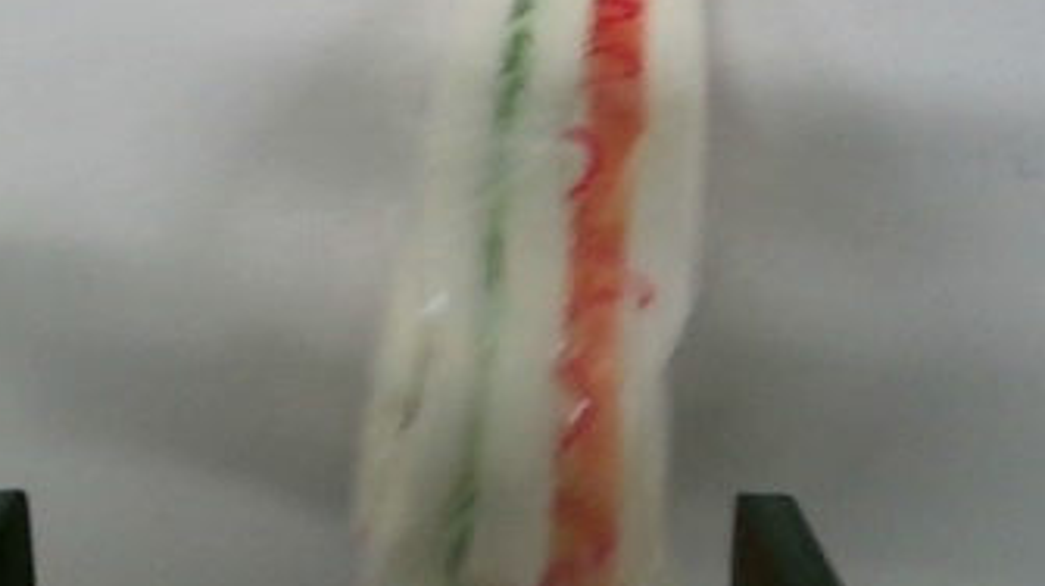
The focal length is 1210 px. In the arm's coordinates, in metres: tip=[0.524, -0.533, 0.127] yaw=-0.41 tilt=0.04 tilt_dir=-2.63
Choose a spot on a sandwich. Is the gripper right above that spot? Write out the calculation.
Sandwich: pixel (544, 313)
Going straight down, the gripper lands at: (424, 333)
Error right in the image ≈ 0.023 m
Error up in the image ≈ 0.005 m
Image right, in the arm's axes = (cos(yaw), sin(yaw)) = (cos(-0.41), sin(-0.41)) = (0.917, -0.399)
Image up, in the arm's axes = (-sin(yaw), cos(yaw)) = (0.399, 0.917)
Move = error right × image right + error up × image up = 0.023 × (0.917, -0.399) + 0.005 × (0.399, 0.917) = (0.023, -0.005) m
Goal = tip + move = (0.524, -0.533) + (0.023, -0.005) = (0.547, -0.538) m
Distance to move = √(0.023² + (-0.005)²) = 0.024 m
Lined up (within 0.02 m)? 0.024 ≥ 0.02, so no
